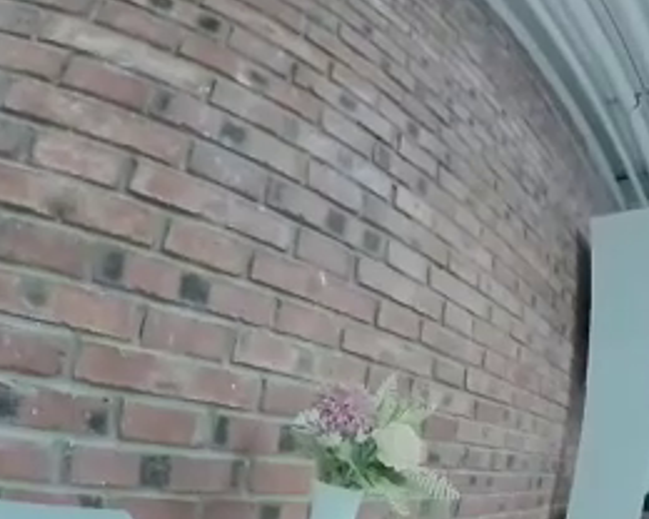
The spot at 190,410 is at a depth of 17.2 inches.
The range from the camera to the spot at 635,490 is 34.2 inches.
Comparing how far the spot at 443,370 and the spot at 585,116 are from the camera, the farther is the spot at 585,116.
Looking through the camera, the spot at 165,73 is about 21.2 inches away.
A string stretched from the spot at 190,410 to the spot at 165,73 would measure 18.7 inches.
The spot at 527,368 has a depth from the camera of 40.1 inches.
